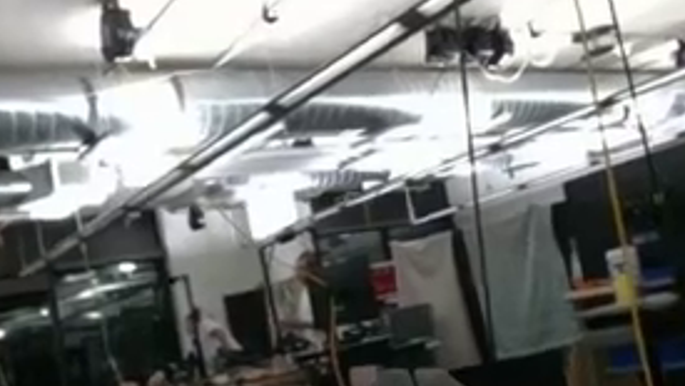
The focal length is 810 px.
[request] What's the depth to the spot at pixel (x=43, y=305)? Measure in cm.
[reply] 581.7
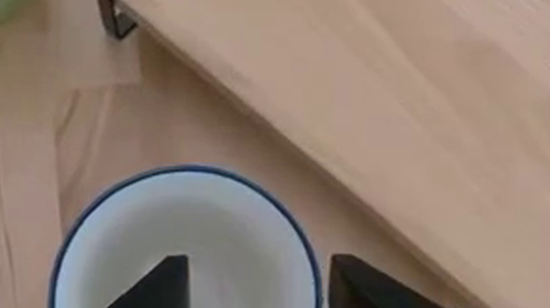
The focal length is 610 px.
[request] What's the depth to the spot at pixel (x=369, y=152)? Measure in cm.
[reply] 27.7
